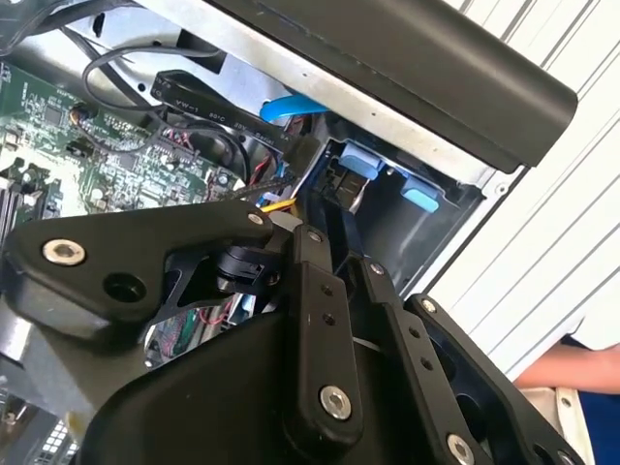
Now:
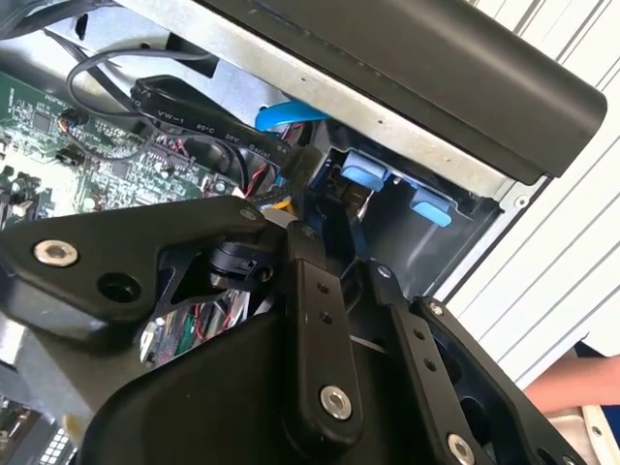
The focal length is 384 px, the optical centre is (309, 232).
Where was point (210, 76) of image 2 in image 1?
[217, 72]
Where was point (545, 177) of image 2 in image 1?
[523, 167]
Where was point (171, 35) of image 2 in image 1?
[183, 33]
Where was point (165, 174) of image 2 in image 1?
[170, 167]
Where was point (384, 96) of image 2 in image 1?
[377, 91]
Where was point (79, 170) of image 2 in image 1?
[88, 162]
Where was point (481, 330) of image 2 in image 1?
[474, 323]
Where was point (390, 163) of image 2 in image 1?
[384, 153]
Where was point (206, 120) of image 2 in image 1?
[218, 109]
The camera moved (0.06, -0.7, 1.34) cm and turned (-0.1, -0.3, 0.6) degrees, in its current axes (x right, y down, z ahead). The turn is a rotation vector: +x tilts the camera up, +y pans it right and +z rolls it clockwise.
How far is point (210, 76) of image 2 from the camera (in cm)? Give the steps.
In image 1: (217, 72)
Lens distortion: small
With the camera's turn undone = (217, 72) rotated by (0.1, 0.3, -0.6) degrees = (217, 72)
Parallax in x = 217 - 210 = 7 px, too small to triangulate
Depth ≈ 18.0 cm
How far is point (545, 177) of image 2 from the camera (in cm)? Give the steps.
In image 1: (523, 167)
Lens distortion: small
With the camera's turn undone = (523, 167) rotated by (0.1, 0.3, -0.6) degrees = (525, 164)
Parallax in x = 525 - 545 = -20 px
Pixels from centre = 525 - 309 = 216 px
Depth = (focal length × move right - pixels from centre × move ahead) / parallax = (384 × 0.06 - 216 × 1.34) / (-20) = (23.04 - 289.44) / (-20) = -266.4 / (-20) = 13.3 cm
